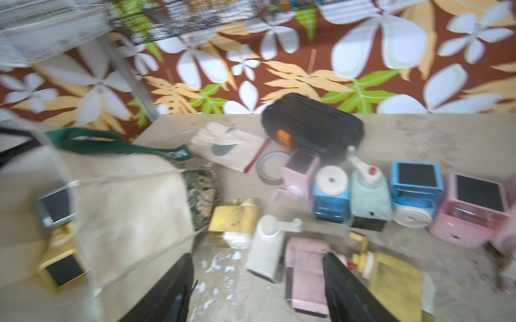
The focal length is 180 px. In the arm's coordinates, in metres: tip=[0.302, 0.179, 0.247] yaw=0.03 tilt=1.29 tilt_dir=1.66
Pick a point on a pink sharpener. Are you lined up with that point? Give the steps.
Pink sharpener: pixel (307, 267)
Going straight down, the gripper lands: below the image
Offset right in the image ≈ 0.028 m
Offset up in the image ≈ 0.051 m
Image right, in the arm's axes = (cos(yaw), sin(yaw)) = (cos(0.03), sin(0.03)) = (1.000, 0.030)
Image up, in the arm's axes = (-sin(yaw), cos(yaw)) = (-0.030, 1.000)
Move = offset right * image right + offset up * image up = 0.028 * (1.000, 0.030) + 0.051 * (-0.030, 1.000) = (0.026, 0.052) m
Goal = tip + move = (0.302, 0.179) + (0.026, 0.052) = (0.328, 0.231) m
Length of the move = sqrt(0.026^2 + 0.052^2) = 0.058 m
Lined up (within 0.02 m)? 0.058 >= 0.02, so no
